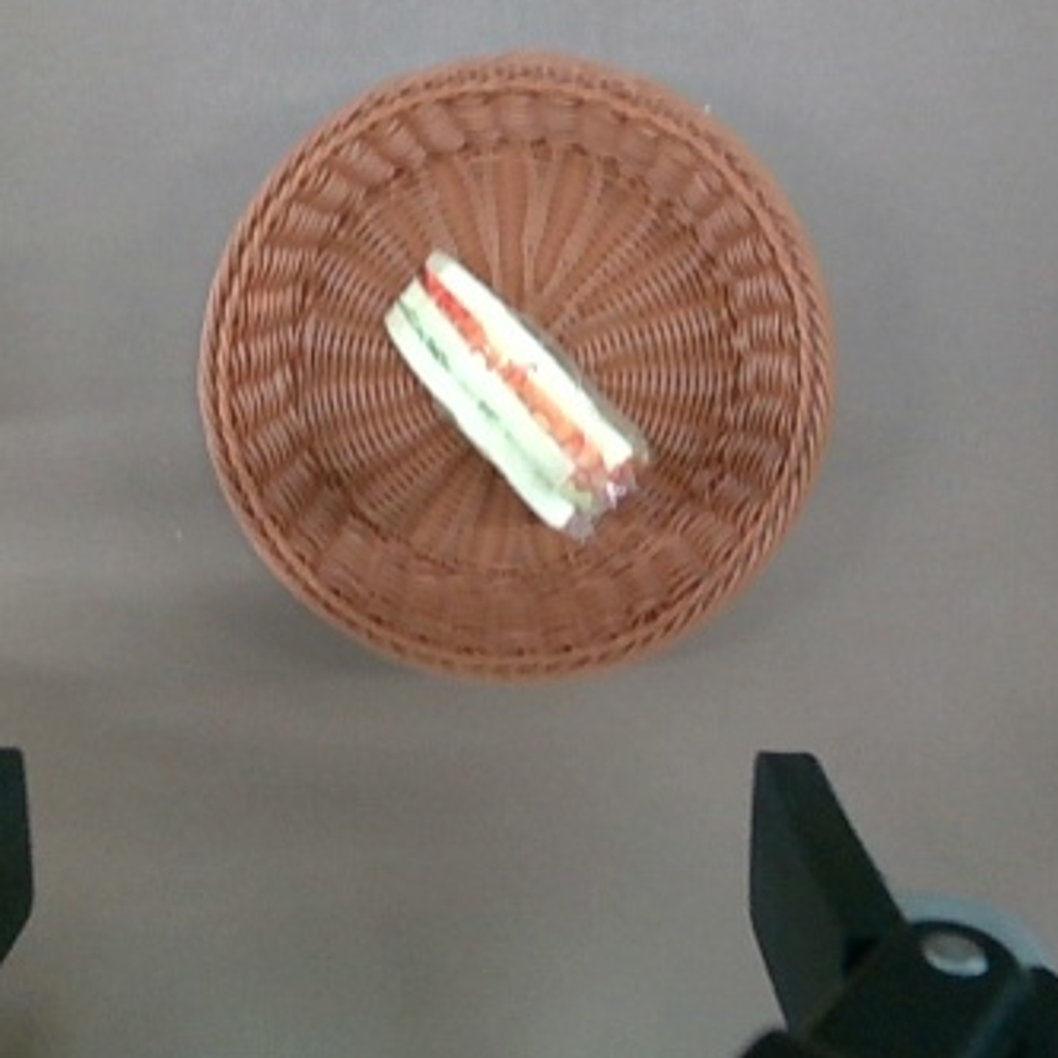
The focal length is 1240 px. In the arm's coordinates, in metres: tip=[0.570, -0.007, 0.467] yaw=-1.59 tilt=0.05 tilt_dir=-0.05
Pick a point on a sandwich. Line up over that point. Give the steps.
Sandwich: pixel (516, 389)
Going straight down, the gripper lands at: (458, 395)
Error right in the picture ≈ 0.025 m
Error up in the picture ≈ 0.004 m
Picture right, in the arm's axes = (cos(yaw), sin(yaw)) = (cos(-1.59), sin(-1.59)) = (-0.019, -1.000)
Picture up, in the arm's axes = (-sin(yaw), cos(yaw)) = (1.000, -0.019)
Move = error right * picture right + error up * picture up = 0.025 * (-0.019, -1.000) + 0.004 * (1.000, -0.019) = (0.004, -0.025) m
New position = tip + move = (0.570, -0.007) + (0.004, -0.025) = (0.574, -0.032) m
Length of the move = sqrt(0.004^2 + (-0.025)^2) = 0.025 m
Lined up before the move (within 0.02 m)? 0.025 >= 0.02, so no
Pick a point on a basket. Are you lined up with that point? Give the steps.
Basket: pixel (300, 516)
Going straight down, the gripper lands at: (458, 395)
Error right in the picture ≈ -0.079 m
Error up in the picture ≈ -0.066 m
Picture right, in the arm's axes = (cos(yaw), sin(yaw)) = (cos(-1.59), sin(-1.59)) = (-0.019, -1.000)
Picture up, in the arm's axes = (-sin(yaw), cos(yaw)) = (1.000, -0.019)
Move = error right * picture right + error up * picture up = -0.079 * (-0.019, -1.000) + (-0.066) * (1.000, -0.019) = (-0.064, 0.080) m
New position = tip + move = (0.570, -0.007) + (-0.064, 0.080) = (0.506, 0.073) m
Length of the move = sqrt((-0.064)^2 + 0.080^2) = 0.102 m
Lined up (within 0.02 m)? 0.102 >= 0.02, so no
